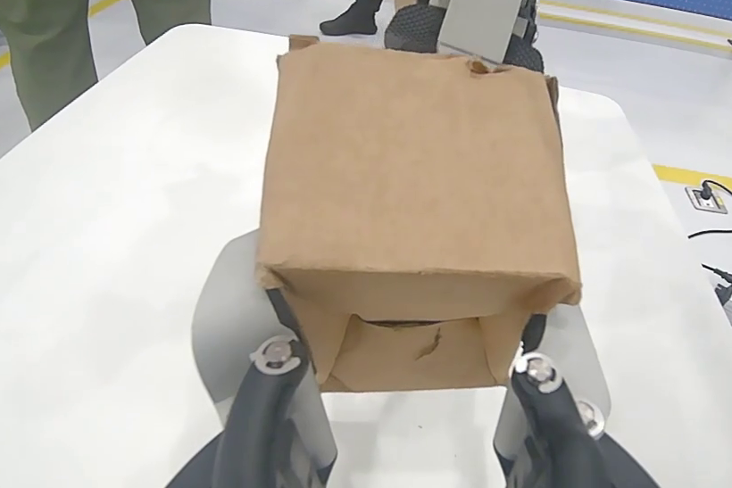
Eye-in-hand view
What width must the gripper clear to close on the carton @ [415, 164]?
Options: 13.6 cm | 7.3 cm | 4.0 cm | 2.1 cm
=> 7.3 cm
Could you tell me how long the carton @ [415, 164] is in the real world?
Options: 39.3 cm | 25.6 cm | 10.8 cm | 16.7 cm
=> 10.8 cm
Find the depth of the carton @ [415, 164].
Options: 3.1 cm | 10.1 cm | 5.6 cm | 1.7 cm
=> 10.1 cm
